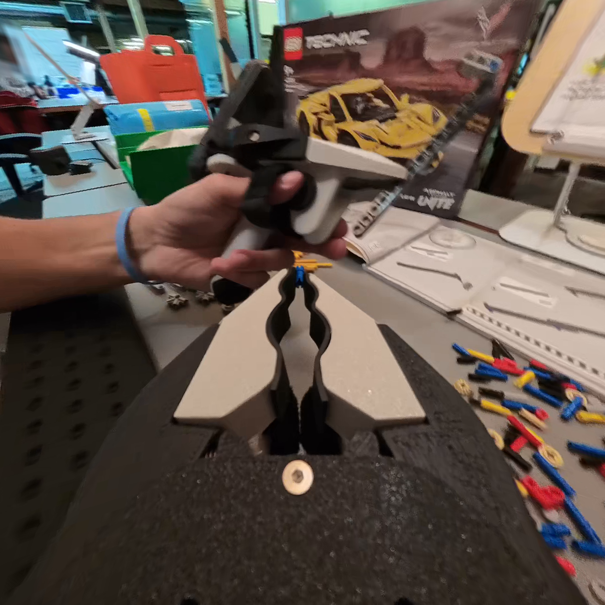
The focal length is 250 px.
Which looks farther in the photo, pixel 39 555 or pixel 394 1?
pixel 394 1

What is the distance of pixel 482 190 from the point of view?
137.3cm

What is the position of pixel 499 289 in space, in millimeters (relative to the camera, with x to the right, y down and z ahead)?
(231, -16, 298)

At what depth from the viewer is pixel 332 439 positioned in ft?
0.579

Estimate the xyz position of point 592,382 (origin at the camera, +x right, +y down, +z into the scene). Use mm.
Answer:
(236, 65, 207)

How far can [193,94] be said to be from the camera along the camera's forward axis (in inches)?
47.07

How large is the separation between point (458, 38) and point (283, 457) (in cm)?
51.6

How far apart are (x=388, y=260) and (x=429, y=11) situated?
334 mm

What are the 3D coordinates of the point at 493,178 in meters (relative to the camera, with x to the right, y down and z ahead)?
(1.006, -0.652, 1.336)

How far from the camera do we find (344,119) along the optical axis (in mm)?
468

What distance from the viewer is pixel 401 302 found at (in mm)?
290

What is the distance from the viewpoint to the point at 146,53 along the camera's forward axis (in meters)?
1.026

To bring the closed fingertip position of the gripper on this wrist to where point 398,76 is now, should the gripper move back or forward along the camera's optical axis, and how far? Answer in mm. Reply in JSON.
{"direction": "forward", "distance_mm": 238}

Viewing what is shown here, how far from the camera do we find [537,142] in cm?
31.9

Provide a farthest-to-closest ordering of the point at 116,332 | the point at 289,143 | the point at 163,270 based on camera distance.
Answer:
1. the point at 116,332
2. the point at 163,270
3. the point at 289,143

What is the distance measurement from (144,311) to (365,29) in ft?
1.695

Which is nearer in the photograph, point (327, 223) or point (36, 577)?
point (36, 577)

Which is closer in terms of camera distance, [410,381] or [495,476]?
[495,476]

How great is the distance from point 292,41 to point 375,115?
0.206m

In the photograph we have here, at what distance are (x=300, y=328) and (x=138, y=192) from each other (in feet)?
1.411

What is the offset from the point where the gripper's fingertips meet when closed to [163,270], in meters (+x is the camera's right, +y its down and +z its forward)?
(-0.114, -0.011, 0.058)

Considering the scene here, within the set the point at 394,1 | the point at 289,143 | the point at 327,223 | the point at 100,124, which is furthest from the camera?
the point at 394,1

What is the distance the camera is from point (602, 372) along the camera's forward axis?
0.213m

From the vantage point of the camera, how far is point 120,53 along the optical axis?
1.044 metres

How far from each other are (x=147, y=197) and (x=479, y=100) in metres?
0.523

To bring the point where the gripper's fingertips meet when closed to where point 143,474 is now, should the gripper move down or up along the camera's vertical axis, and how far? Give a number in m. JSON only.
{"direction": "down", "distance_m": 0.052}

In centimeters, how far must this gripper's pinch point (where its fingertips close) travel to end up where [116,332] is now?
19.6
